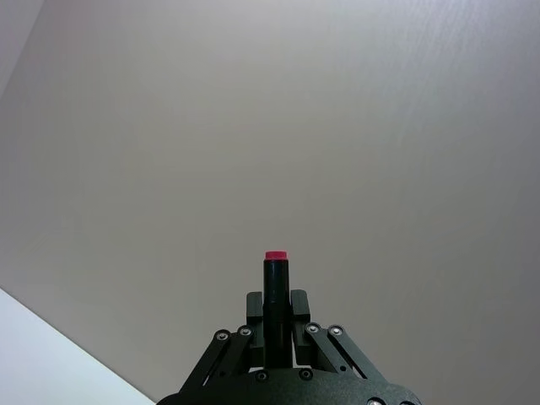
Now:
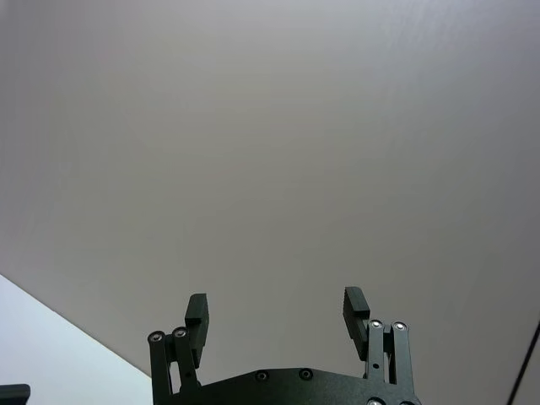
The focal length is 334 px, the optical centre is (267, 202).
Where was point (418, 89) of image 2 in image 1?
[436, 103]
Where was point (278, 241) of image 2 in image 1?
[293, 259]
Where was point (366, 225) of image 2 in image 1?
[385, 243]
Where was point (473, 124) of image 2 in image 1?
[496, 138]
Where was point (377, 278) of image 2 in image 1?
[398, 299]
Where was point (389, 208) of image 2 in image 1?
[409, 225]
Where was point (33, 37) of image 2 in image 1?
[53, 58]
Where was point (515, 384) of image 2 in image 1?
out of view
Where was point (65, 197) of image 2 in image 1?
[76, 213]
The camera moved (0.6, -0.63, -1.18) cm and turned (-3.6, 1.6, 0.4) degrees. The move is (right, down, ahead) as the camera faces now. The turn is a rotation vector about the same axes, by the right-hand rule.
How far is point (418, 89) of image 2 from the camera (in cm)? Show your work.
Match in image 1: (436, 103)
Lens distortion: small
Corrected for the turn = (436, 103) rotated by (3.6, -1.6, -0.4) degrees = (427, 80)
Parallax in x = 427 − 418 = 9 px, too small to triangulate
Estimated depth ≈ 39.4 cm
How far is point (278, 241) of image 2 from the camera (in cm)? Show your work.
Match in image 1: (293, 259)
Lens distortion: small
Corrected for the turn = (293, 259) rotated by (3.6, -1.6, -0.4) degrees = (284, 237)
Parallax in x = 284 − 278 = 6 px, too small to triangulate
Estimated depth ≈ 42.2 cm
